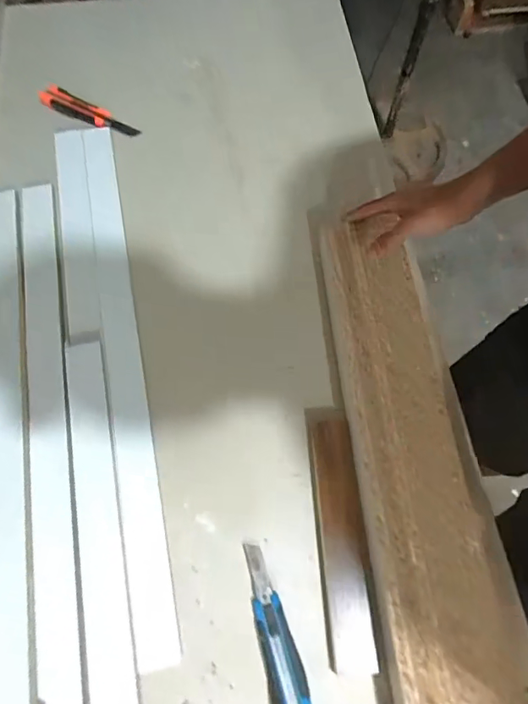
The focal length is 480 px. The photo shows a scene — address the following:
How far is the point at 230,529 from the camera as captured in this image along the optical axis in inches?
22.07

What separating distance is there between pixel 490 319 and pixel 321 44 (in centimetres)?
114.9

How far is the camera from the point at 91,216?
2.337 feet

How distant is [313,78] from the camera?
0.917 meters

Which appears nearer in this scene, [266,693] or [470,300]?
[266,693]

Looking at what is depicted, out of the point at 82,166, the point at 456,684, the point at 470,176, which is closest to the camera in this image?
the point at 456,684

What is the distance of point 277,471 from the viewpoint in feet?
1.926

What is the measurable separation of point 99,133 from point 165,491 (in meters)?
0.578

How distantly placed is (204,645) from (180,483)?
0.171 meters

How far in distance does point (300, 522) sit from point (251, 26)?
81.4cm

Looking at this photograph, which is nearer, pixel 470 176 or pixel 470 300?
pixel 470 176

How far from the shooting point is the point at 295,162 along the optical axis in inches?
33.09

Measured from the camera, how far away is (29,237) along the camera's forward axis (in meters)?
0.678

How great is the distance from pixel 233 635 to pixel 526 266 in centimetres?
161.2

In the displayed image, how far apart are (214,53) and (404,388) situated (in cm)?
66.6

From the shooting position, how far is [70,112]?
0.801 metres

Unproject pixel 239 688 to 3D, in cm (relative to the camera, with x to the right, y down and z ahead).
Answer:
(-2.5, 35.0, 49.9)

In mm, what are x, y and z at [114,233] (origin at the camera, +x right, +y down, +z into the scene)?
(-226, -180, 726)

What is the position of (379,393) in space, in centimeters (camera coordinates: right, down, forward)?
(13.7, 4.9, 57.0)

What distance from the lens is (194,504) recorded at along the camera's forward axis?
0.565 m

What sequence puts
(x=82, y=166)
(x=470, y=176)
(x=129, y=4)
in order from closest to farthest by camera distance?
1. (x=470, y=176)
2. (x=82, y=166)
3. (x=129, y=4)

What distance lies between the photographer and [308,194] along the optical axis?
88.2 centimetres

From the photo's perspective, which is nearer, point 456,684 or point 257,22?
point 456,684
